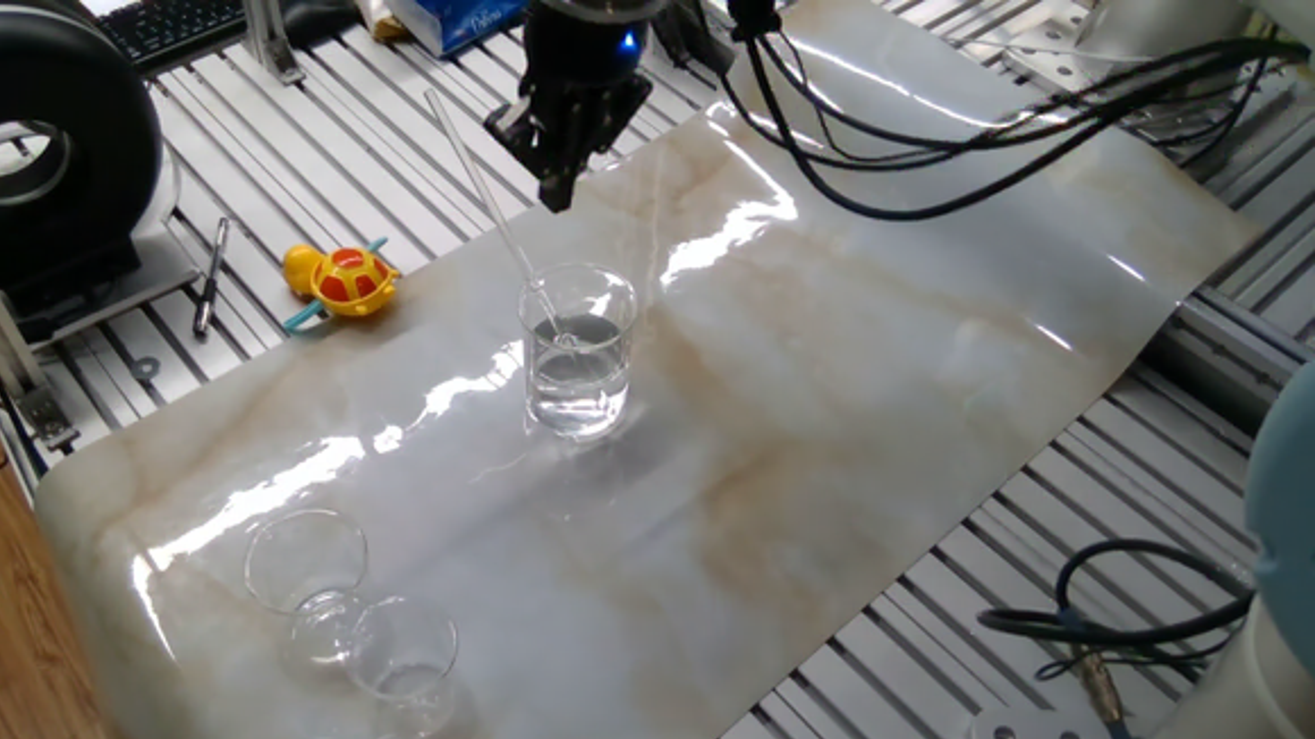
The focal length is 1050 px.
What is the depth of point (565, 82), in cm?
64.6
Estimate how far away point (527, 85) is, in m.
0.65
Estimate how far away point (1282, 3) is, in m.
0.36
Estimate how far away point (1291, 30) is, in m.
0.37
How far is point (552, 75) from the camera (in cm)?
63.6
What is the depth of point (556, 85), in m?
0.64
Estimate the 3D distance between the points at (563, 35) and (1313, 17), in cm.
37.3
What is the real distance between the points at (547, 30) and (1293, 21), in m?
0.38
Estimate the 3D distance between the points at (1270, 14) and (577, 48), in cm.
35.2
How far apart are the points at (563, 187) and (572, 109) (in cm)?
7.6
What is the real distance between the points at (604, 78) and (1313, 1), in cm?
36.8
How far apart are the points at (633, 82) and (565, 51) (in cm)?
9.8
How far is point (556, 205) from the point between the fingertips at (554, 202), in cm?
1.5
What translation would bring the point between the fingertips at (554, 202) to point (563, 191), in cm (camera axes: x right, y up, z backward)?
0.7, 0.4, 2.2
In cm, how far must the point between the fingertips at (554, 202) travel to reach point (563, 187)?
2.7
